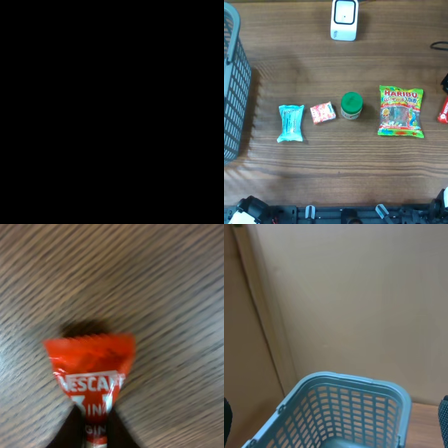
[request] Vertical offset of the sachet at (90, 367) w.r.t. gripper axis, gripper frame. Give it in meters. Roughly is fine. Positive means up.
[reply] 0.03
